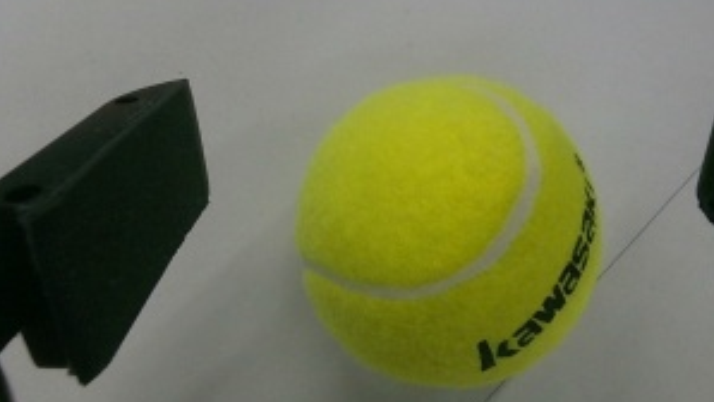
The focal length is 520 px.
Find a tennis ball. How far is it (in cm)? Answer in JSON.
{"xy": [449, 218], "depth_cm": 8.5}
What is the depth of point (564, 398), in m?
0.140
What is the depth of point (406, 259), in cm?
8.6
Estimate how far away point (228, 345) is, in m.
0.132
